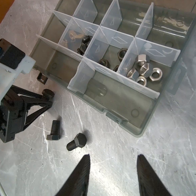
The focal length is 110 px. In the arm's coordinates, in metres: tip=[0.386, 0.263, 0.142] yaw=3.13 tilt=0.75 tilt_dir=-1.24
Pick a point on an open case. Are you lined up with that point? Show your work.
Open case: pixel (148, 120)
Where the gripper would land, going straight down: (132, 139)
Error right in the image ≈ 0.031 m
Error up in the image ≈ 0.032 m
Image right, in the arm's axes = (cos(yaw), sin(yaw)) = (cos(3.13), sin(3.13)) = (-1.000, 0.012)
Image up, in the arm's axes = (-sin(yaw), cos(yaw)) = (-0.012, -1.000)
Move = error right × image right + error up × image up = 0.031 × (-1.000, 0.012) + 0.032 × (-0.012, -1.000) = (-0.031, -0.032) m
New position = tip + move = (0.386, 0.263) + (-0.031, -0.032) = (0.355, 0.231) m
Distance to move = √((-0.031)² + (-0.032)²) = 0.045 m
Lined up (within 0.02 m)? 0.045 ≥ 0.02, so no
